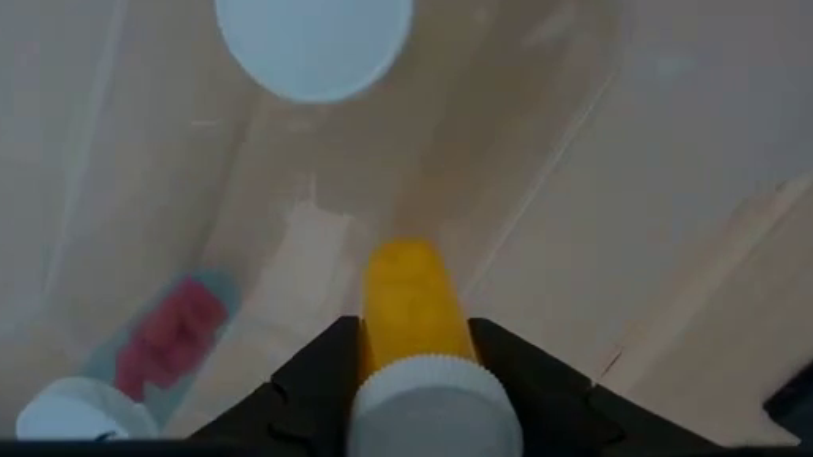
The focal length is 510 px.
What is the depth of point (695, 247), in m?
0.15
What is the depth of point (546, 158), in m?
0.14
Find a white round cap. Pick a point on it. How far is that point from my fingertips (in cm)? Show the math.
Where the fingertips would meet: at (419, 344), depth ~ 11.0 cm
White round cap: at (435, 440), depth ~ 6.9 cm
Ahead = object depth - fingertip depth = 6.9 - 11.0 = -4.1 cm
Right of the fingertips ~ -0.1 cm
Down from the fingertips ~ 0.6 cm
Straight-line distance = sqrt(ahead**2 + right**2 + down**2) = sqrt((-4.1)**2 + (-0.1)**2 + 0.6**2) = 4.1 cm
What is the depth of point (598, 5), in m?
0.13
